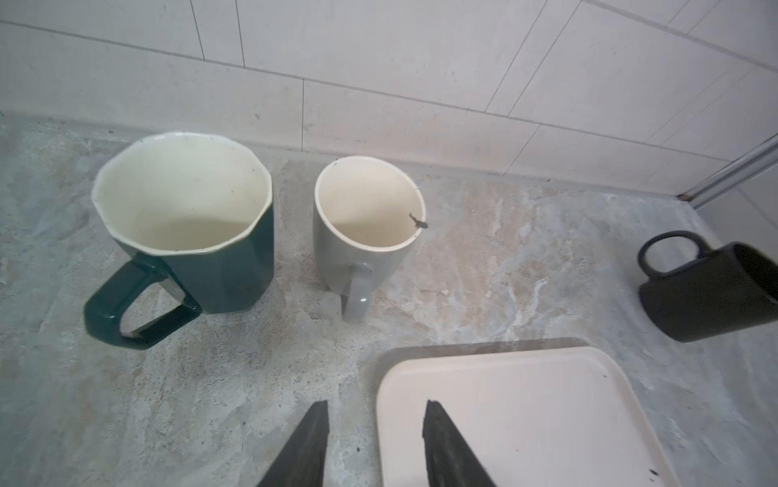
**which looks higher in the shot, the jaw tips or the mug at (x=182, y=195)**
the mug at (x=182, y=195)

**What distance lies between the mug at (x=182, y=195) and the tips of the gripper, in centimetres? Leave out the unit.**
18.7

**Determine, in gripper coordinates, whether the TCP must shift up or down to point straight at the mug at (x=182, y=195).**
up

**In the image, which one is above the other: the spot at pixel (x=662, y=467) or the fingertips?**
the fingertips

